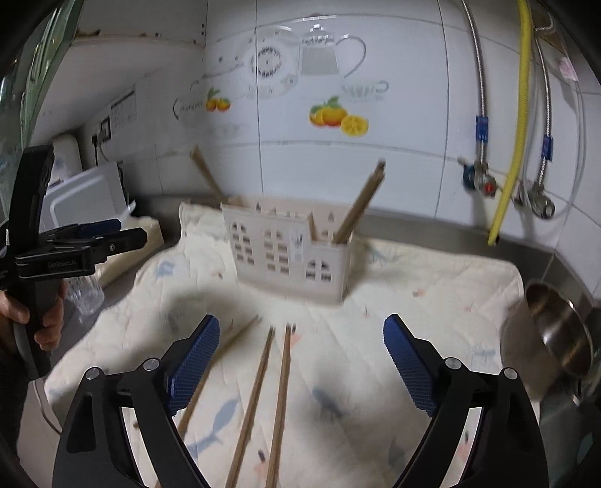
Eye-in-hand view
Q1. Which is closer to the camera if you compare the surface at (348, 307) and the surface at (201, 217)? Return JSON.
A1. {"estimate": "surface at (348, 307)"}

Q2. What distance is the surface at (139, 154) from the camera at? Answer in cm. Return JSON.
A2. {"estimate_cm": 50.6}

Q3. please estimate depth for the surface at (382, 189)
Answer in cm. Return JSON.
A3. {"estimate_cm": 36.6}

